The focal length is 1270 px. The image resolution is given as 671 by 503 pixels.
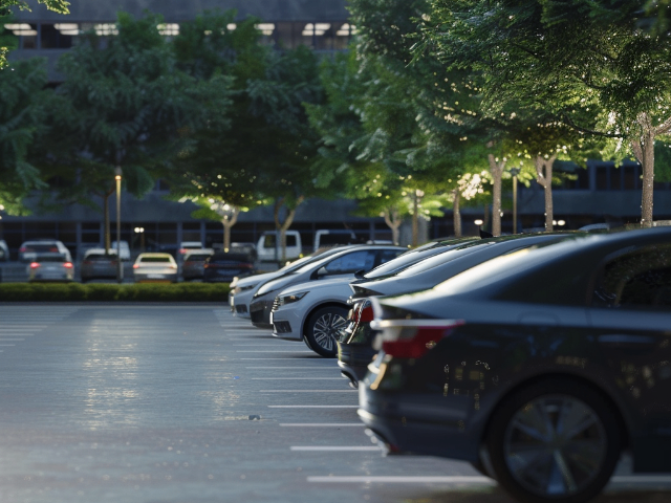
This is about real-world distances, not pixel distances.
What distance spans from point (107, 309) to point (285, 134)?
20.8m

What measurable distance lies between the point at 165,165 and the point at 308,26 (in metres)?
28.1

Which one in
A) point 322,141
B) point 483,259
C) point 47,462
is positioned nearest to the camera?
point 47,462

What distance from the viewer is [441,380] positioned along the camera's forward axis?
7.55 metres

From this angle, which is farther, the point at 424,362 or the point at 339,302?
the point at 339,302

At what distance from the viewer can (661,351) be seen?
24.9 feet

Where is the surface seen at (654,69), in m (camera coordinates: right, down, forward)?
(3.98, -2.27, 15.81)

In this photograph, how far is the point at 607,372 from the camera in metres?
7.50

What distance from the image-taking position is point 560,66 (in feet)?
52.6

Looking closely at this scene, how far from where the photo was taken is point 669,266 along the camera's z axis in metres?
7.98

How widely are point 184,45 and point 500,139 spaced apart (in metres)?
30.8

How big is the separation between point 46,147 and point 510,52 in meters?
37.3

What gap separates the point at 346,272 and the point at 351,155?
24841 millimetres

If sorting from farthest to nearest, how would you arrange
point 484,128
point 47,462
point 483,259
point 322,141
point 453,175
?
point 322,141 > point 453,175 > point 484,128 > point 483,259 > point 47,462

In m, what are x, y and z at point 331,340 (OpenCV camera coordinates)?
(-0.05, 1.29, 18.45)

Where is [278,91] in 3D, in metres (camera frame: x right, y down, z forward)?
(-2.40, -6.71, 53.19)

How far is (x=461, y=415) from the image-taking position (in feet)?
24.6

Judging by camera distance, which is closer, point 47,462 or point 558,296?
point 558,296

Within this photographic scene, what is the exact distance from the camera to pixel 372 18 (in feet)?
112

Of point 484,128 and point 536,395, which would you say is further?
point 484,128

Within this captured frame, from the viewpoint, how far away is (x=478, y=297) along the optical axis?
25.4ft

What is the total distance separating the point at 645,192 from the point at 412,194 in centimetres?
2645

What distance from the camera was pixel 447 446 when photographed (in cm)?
749
